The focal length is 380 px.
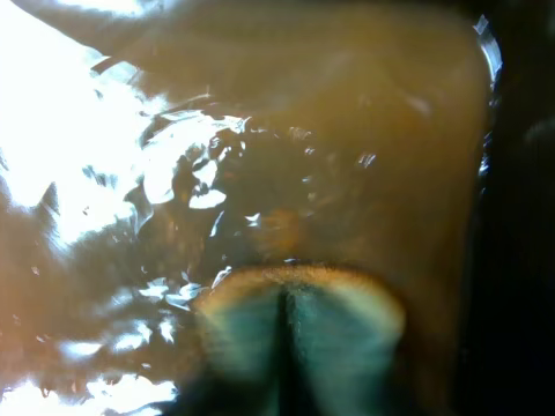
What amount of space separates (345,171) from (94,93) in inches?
2.66

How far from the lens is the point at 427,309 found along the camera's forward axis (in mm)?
97

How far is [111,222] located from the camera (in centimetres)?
9.9

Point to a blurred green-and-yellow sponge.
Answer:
(298, 329)

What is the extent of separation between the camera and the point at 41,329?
0.103 meters

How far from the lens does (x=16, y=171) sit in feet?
0.330

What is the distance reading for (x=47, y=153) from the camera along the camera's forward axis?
0.329 feet

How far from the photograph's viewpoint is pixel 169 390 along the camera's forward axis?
0.099 meters

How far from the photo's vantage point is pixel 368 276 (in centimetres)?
9.6

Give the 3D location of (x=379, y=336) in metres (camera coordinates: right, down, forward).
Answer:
(0.025, 0.031, 0.088)

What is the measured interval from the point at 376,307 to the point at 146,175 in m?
0.068

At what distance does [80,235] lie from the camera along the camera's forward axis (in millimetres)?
101

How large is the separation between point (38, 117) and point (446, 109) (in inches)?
4.12

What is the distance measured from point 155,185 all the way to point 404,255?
0.066m

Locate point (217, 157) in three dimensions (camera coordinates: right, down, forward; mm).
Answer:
(-15, -13, 96)
